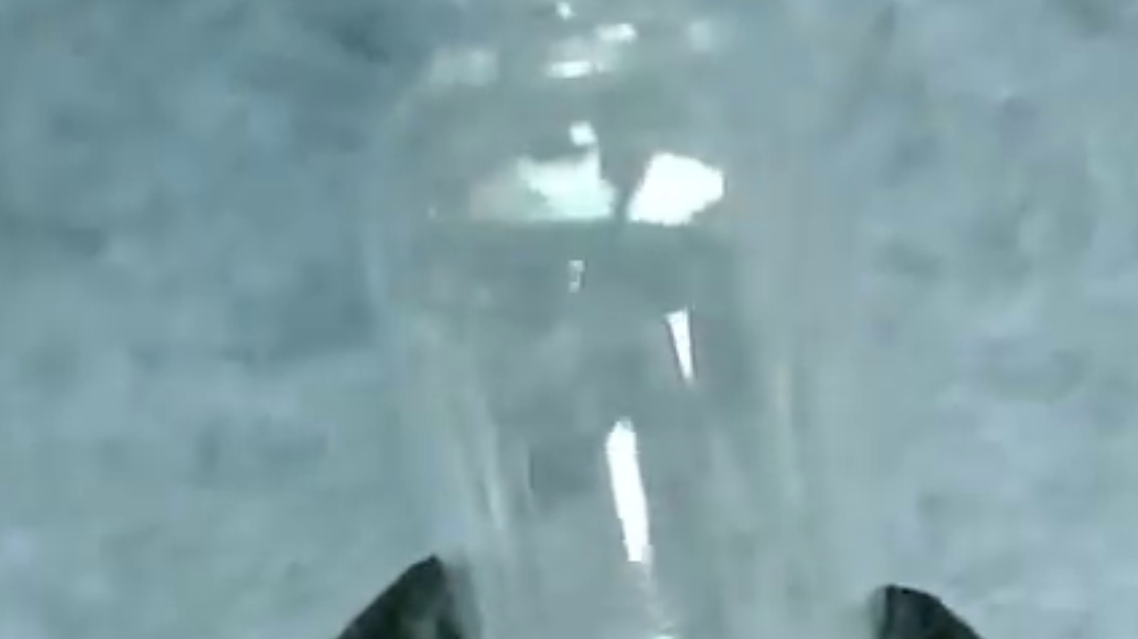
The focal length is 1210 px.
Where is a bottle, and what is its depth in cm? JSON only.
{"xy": [586, 221], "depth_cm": 13.3}
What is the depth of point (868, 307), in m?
0.14
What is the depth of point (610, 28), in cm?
13.1
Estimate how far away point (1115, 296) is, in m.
0.14
